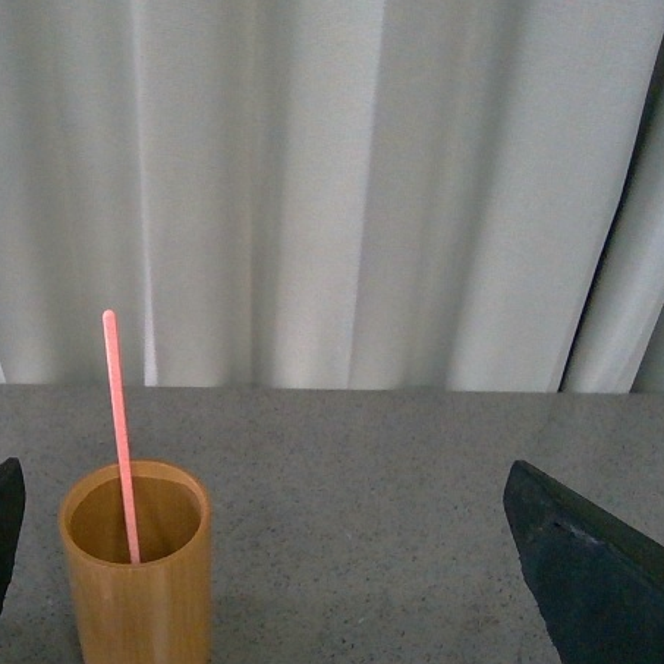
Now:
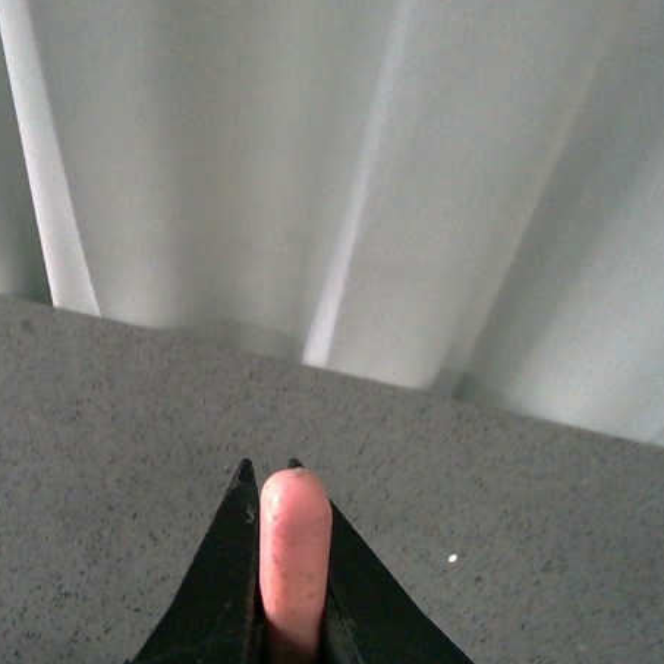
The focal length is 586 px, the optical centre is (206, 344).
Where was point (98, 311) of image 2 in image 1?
[4, 379]
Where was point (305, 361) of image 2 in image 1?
[146, 383]
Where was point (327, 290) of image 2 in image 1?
[146, 327]
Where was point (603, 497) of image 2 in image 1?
[321, 411]
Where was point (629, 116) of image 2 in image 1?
[263, 210]
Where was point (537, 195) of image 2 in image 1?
[237, 253]
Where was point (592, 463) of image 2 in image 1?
[315, 398]
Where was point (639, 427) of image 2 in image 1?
[336, 374]
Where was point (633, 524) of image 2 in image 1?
[336, 419]
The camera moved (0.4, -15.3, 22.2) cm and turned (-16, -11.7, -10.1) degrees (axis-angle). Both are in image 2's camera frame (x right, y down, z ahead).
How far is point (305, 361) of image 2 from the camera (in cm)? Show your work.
Match in image 1: (146, 383)
Lens distortion: small
Without the rotation = (146, 383) rotated by (16, 11.7, 10.1) degrees = (275, 217)
Parallax in y = 217 - 361 = -144 px
Pixels from centre = 217 - 344 = -127 px
Depth = (focal length * move down - pixels from centre * move ahead) / parallax = (586 * (-15.3) - (-127) * 22.2) / (-144) = (-8965.8 - (-2819.4)) / (-144) = -6146.4 / (-144) = 42.7 cm
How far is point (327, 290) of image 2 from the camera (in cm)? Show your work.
Match in image 1: (146, 327)
Lens distortion: small
Without the rotation = (146, 327) rotated by (16, 11.7, 10.1) degrees = (285, 158)
Parallax in y = 158 - 290 = -132 px
Pixels from centre = 158 - 344 = -186 px
Depth = (focal length * move down - pixels from centre * move ahead) / parallax = (586 * (-15.3) - (-186) * 22.2) / (-132) = (-8965.8 - (-4129.2)) / (-132) = -4836.6 / (-132) = 36.6 cm
